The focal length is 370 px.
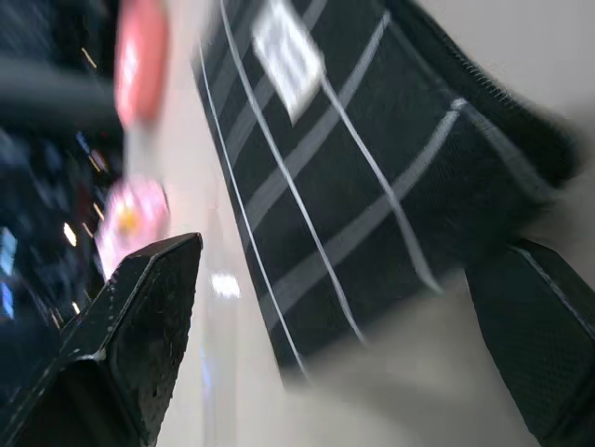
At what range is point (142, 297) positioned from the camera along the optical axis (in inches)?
2.50

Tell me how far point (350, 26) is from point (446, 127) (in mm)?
57

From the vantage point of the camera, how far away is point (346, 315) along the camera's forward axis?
11.5 cm

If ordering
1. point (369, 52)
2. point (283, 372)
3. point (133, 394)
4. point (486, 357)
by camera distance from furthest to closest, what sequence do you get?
point (283, 372)
point (369, 52)
point (486, 357)
point (133, 394)

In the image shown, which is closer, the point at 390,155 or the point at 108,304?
the point at 108,304

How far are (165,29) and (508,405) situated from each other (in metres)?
0.426

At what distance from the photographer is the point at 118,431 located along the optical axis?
61 millimetres

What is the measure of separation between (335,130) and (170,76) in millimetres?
289

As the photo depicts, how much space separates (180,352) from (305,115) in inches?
3.70

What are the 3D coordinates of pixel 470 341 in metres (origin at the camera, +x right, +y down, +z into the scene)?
(0.040, 0.027, 0.086)

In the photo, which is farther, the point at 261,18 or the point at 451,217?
the point at 261,18

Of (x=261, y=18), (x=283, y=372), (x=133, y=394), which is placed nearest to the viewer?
(x=133, y=394)

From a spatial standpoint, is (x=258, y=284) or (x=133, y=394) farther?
(x=258, y=284)

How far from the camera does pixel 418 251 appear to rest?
8.7 centimetres

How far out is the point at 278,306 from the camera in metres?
0.152

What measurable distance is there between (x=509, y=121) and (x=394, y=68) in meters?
0.036

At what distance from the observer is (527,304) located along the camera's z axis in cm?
6.9

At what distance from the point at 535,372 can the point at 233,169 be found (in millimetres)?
166

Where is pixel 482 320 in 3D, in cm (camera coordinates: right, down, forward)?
(4.1, 2.1, 8.2)

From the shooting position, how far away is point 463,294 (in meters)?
0.084

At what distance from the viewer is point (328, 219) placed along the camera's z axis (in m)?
0.120

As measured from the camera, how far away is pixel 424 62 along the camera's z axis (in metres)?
0.087

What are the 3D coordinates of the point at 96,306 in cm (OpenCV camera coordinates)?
(-3.4, 1.4, 6.1)
